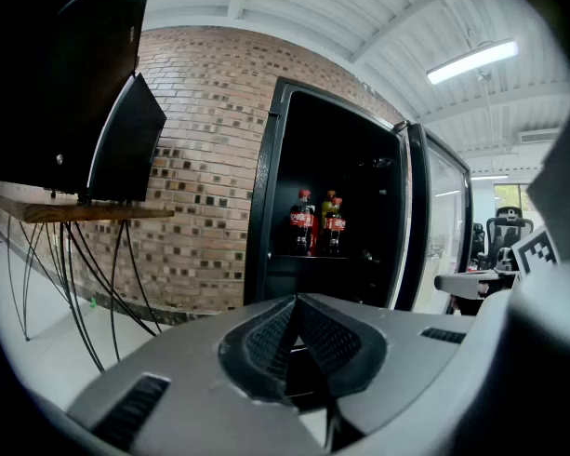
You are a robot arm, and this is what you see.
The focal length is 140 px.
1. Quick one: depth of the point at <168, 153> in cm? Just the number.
63
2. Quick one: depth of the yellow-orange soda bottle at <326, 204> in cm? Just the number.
50
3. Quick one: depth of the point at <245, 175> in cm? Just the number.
79
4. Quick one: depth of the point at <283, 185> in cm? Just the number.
51
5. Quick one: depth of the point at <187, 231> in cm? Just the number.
71
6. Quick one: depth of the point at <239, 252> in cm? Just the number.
82
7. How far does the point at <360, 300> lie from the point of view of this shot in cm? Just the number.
39
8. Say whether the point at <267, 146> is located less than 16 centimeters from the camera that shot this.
nope
